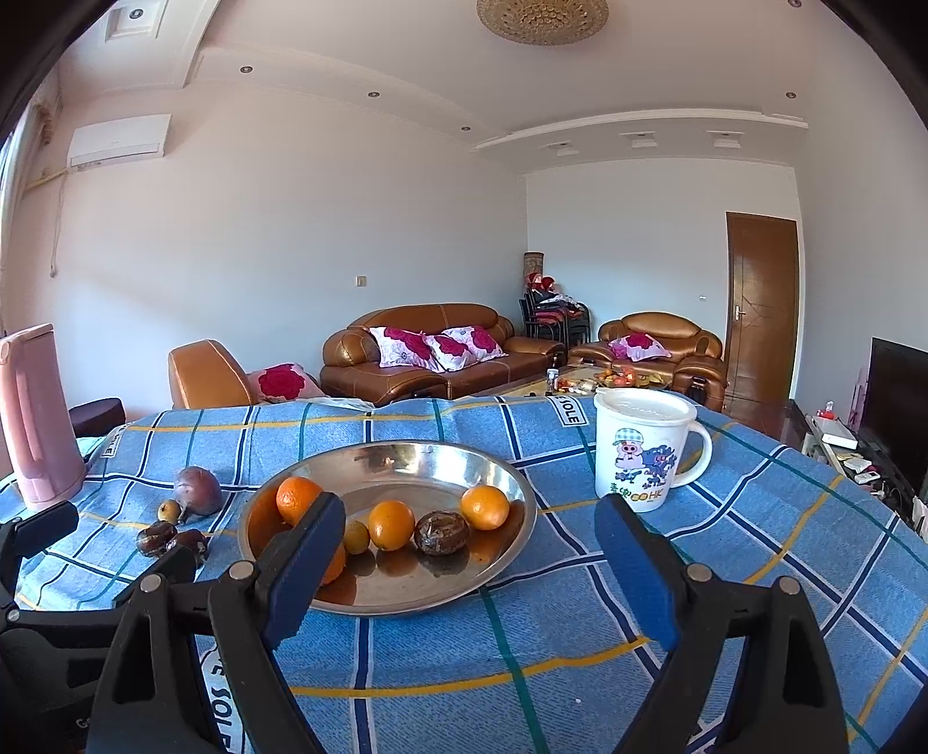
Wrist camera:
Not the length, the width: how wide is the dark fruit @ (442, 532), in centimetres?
4.2 cm
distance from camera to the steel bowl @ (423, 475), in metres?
0.357 m
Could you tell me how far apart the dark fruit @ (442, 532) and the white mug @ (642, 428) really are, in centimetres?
17.7 cm
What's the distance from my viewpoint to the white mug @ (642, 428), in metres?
0.264 m
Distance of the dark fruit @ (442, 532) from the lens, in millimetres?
246 mm
